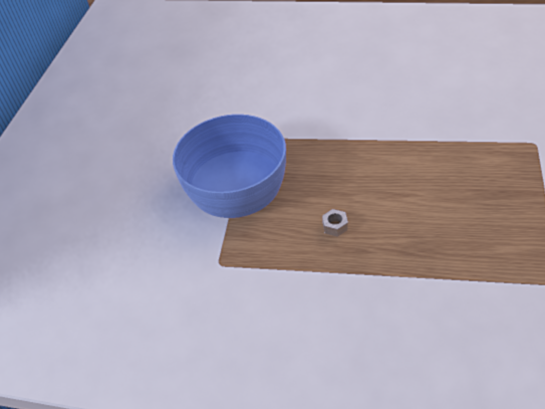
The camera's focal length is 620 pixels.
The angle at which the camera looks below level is 47°.
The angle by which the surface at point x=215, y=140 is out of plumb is 12°.
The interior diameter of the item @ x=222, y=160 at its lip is 0.128 meters.
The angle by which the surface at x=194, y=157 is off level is 76°.
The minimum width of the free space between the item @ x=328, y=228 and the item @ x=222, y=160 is 0.064 meters.
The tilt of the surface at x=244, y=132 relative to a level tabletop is 80°.
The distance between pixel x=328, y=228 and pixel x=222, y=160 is 0.181 meters.
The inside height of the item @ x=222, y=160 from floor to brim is 0.051 meters.
